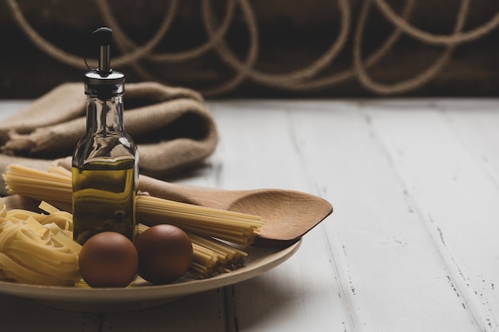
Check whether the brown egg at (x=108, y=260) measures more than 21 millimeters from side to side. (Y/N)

Y.

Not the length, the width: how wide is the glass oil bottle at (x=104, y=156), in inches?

~2.1 inches.

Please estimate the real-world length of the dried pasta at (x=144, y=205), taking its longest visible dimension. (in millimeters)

~228 millimeters.

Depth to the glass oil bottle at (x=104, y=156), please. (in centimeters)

~99.6 centimeters.

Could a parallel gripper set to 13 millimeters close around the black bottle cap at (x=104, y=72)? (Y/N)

N.

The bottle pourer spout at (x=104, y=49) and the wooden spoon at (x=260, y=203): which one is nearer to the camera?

The bottle pourer spout.

